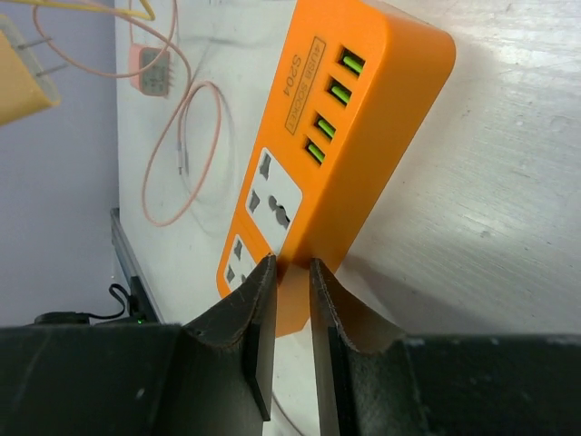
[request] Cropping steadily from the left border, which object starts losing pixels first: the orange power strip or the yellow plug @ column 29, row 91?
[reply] The yellow plug
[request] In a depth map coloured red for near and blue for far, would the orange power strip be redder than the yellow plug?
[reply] Yes
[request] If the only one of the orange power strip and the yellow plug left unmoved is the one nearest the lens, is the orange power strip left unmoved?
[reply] Yes
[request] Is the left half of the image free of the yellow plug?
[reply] No
